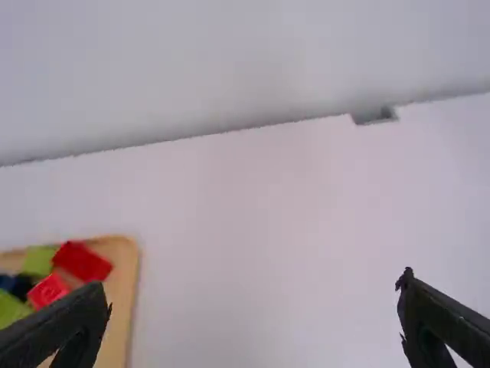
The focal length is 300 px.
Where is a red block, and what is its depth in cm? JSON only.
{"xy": [73, 257], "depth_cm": 34.3}
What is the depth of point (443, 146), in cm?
41.3
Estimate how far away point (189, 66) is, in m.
0.411
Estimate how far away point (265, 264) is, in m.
0.342
